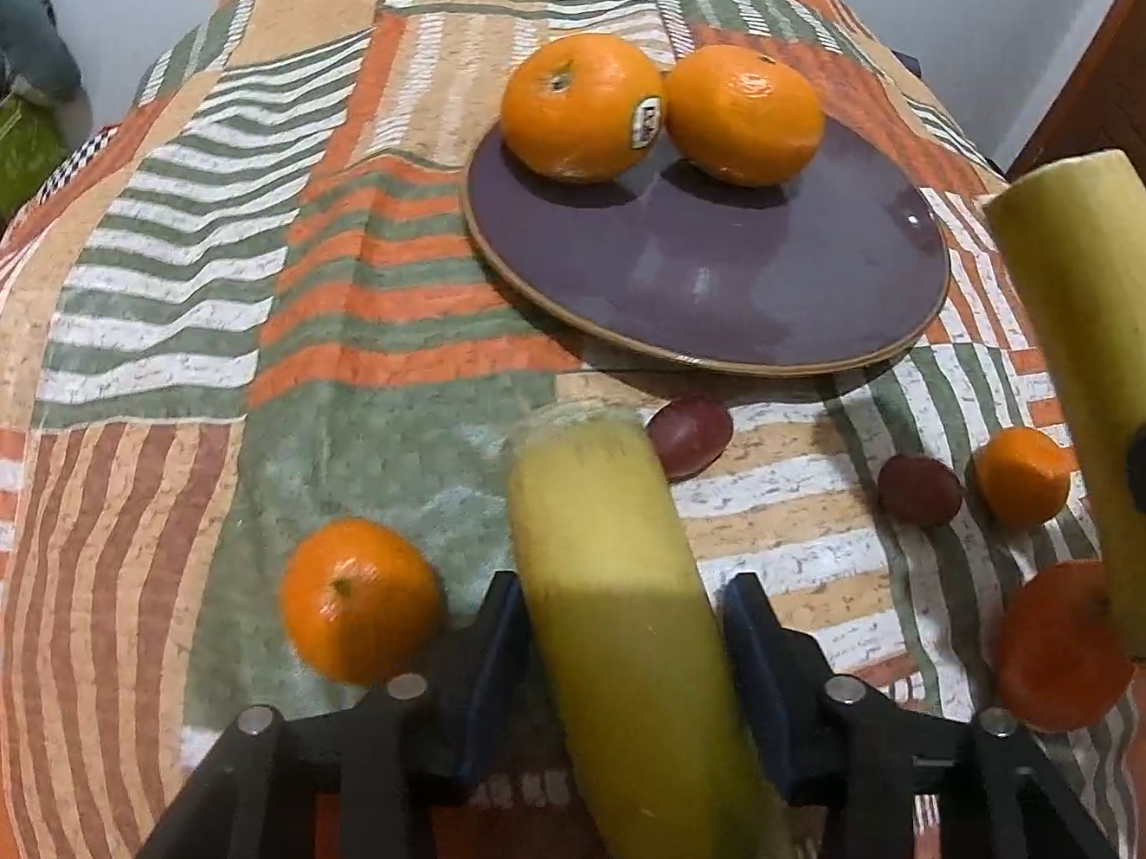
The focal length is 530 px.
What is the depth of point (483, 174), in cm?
17.5
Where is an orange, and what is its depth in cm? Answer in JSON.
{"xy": [1052, 648], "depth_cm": 9.9}
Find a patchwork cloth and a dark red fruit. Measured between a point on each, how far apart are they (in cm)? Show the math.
Patchwork cloth: at (195, 345), depth ≈ 14.5 cm
Dark red fruit: at (692, 436), depth ≈ 13.5 cm
Difference across the image ≈ 18.0 cm
Depth difference = 14.5 - 13.5 = 1.0 cm
Straight-line distance = √(difference across the image² + depth difference²) = √(18.0² + 1.0²) = 18.0 cm
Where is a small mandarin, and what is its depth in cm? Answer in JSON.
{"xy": [359, 600], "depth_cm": 9.4}
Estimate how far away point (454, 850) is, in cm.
8.9
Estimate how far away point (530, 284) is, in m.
0.149
